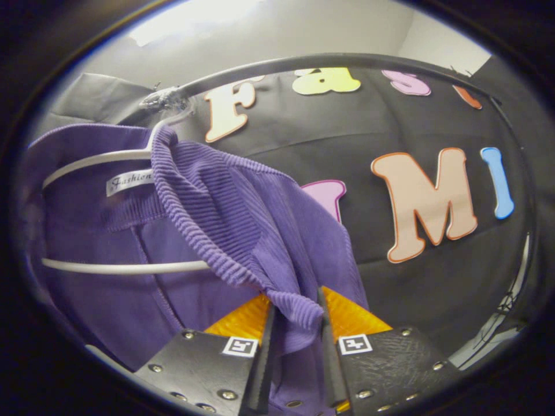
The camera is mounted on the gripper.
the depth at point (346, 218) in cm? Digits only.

40.8

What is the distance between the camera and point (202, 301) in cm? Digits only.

14.0

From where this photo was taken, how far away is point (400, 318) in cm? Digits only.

33.3

